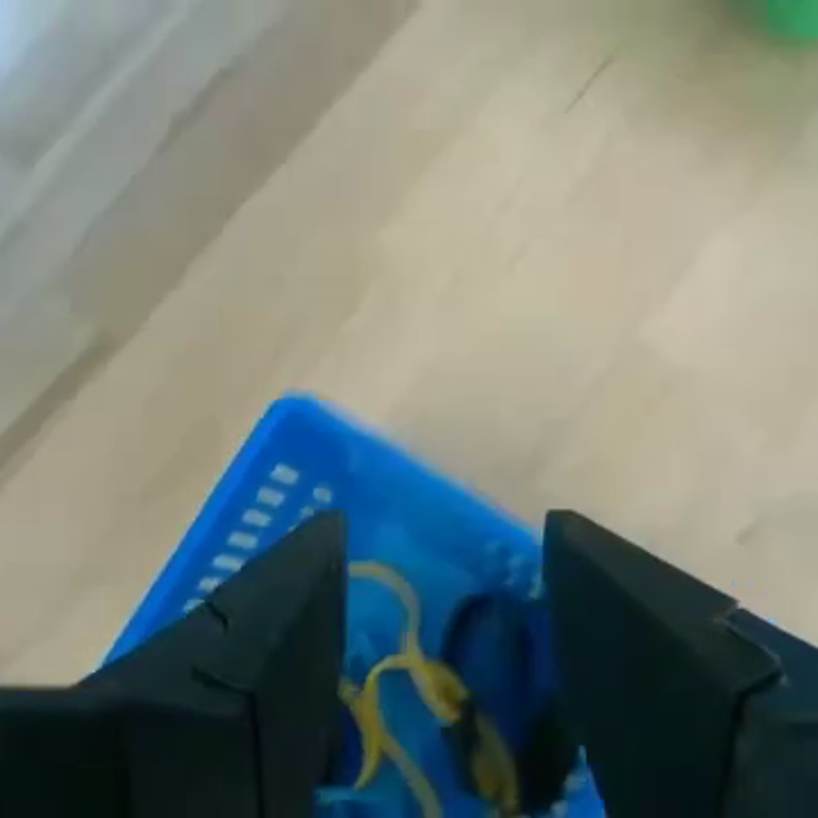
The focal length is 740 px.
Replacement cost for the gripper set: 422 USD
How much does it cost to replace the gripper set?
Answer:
Replacing the gripper set costs 422 USD.
How much approach distance remains between the fingertips and the blue basket at (301, 455)?
Answer:
About 8.7 cm
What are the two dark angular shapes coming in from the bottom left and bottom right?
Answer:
They're the gripper's two fingers.
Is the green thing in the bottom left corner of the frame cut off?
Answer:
The green thing is in the top right corner, not the bottom left, and it is cut off by the frame edge.
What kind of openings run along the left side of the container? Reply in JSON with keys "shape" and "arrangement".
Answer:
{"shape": "short rectangular slots", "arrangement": "a row"}
Should the hand be moved left or right to match up with the blue basket at (301, 455)?
Answer:
Left
